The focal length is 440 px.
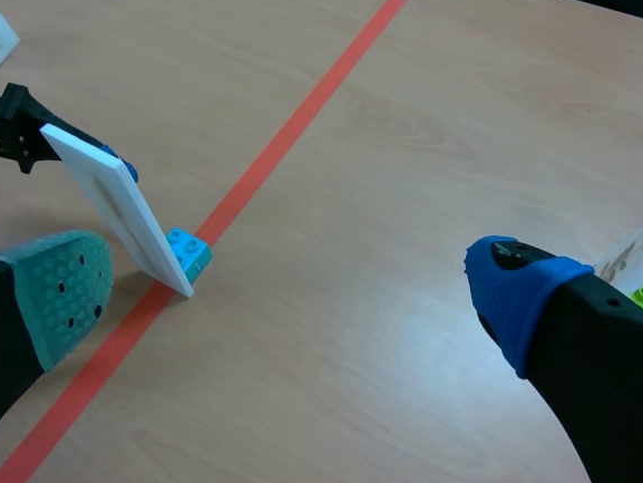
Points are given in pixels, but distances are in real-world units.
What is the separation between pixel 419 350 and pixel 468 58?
12.95 inches

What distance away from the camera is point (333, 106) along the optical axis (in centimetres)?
43.3

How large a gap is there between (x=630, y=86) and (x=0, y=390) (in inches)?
21.98

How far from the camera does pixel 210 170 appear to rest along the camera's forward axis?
39.5 cm

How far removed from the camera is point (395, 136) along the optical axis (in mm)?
412

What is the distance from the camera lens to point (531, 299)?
0.086 m

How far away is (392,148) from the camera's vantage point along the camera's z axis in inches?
15.93

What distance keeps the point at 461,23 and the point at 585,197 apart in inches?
10.04

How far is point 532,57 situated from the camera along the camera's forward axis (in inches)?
18.34

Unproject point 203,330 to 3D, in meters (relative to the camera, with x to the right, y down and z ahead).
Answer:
(-0.086, 0.065, 0.321)

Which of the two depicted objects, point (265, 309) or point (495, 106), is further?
point (495, 106)

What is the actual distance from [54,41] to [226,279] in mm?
367

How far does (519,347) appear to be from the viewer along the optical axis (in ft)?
0.300

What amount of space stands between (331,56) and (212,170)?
7.50 inches

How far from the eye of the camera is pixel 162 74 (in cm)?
45.8

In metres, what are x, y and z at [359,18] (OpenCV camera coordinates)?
(0.044, -0.261, 0.506)

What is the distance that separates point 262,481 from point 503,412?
0.164m

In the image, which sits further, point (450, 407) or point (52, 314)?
point (450, 407)

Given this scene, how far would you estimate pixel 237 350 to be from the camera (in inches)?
12.33

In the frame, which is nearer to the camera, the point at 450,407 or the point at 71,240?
the point at 71,240

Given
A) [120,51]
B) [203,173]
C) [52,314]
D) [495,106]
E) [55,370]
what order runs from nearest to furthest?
1. [52,314]
2. [55,370]
3. [203,173]
4. [495,106]
5. [120,51]

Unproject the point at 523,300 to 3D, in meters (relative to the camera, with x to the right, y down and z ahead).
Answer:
(0.041, 0.012, 0.088)

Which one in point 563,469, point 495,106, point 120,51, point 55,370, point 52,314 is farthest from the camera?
point 120,51
